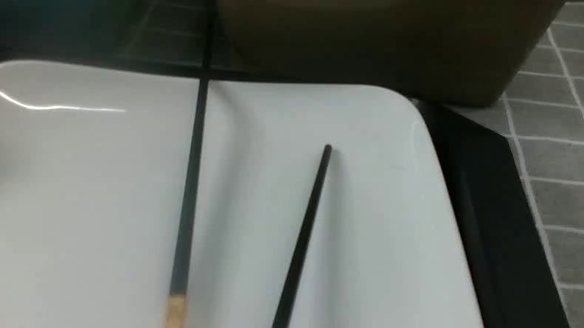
The estimated distance from the plate at (51, 224) to the spot at pixel (111, 280) is 4.3cm.
The plate at (51, 224) appears at a camera distance of 29.1cm.
The picture puts the spot at pixel (146, 304) at a depth of 26.1cm.
As far as I can tell, the spot at pixel (468, 64) is 37.9cm from the camera.
The picture puts the spot at pixel (295, 309) at a depth of 26.3cm.
Seen from the camera, the spot at pixel (536, 193) lies at a depth of 34.0cm.
The spot at pixel (111, 280) is at a depth of 26.9cm.
Comparing how far the spot at pixel (562, 102) and the spot at pixel (509, 218) are from the camera, the nearer is the spot at pixel (509, 218).
